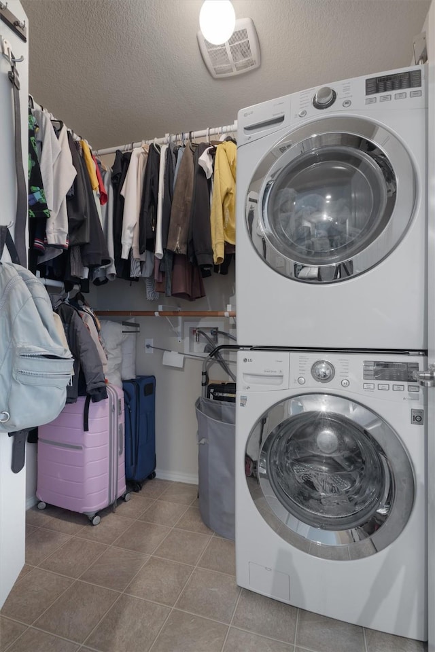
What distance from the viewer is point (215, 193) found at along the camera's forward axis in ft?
5.68

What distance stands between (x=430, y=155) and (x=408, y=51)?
43.4 inches

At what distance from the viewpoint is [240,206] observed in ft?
3.99

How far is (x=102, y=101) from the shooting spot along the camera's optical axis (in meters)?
1.88

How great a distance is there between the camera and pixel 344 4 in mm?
1352

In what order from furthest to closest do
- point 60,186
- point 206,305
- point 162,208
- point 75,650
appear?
point 206,305
point 162,208
point 60,186
point 75,650

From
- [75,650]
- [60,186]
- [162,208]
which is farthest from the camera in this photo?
[162,208]

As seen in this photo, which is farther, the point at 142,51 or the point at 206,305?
the point at 206,305

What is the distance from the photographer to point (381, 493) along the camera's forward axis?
3.33ft

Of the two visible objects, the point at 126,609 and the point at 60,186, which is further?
the point at 60,186

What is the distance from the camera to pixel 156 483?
7.20ft

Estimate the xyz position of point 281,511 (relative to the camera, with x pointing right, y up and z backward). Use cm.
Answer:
(22, -66, -113)

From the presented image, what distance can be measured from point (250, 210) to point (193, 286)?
83cm

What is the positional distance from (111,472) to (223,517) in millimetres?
682

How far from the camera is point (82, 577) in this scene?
133 centimetres

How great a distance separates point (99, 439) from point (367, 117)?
1878mm

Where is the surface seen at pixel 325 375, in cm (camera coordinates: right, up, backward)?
(36, -17, -107)

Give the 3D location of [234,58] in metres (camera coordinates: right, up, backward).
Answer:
(0.08, 1.34, -1.59)

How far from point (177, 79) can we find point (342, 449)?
1978 mm

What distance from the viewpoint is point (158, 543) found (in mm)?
1551

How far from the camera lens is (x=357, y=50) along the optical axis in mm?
1571

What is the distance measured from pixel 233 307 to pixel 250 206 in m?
0.99

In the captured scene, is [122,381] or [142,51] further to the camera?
[122,381]
